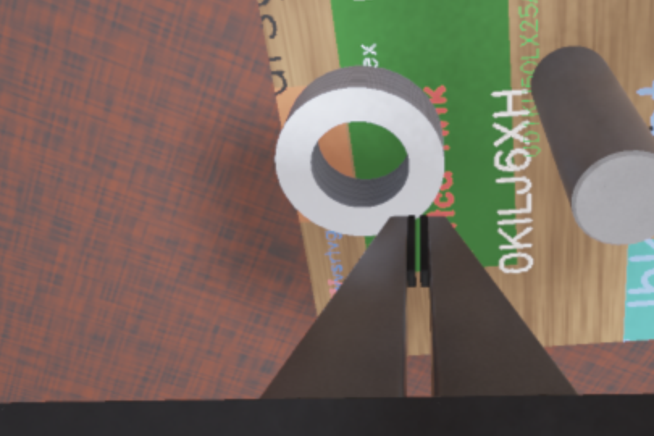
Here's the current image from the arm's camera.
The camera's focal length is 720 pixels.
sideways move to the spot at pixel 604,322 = 7.4 cm right.
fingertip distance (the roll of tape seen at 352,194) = 6.6 cm.
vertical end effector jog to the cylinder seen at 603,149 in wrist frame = 2.2 cm up.
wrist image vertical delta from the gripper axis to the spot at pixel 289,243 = 5.3 cm down.
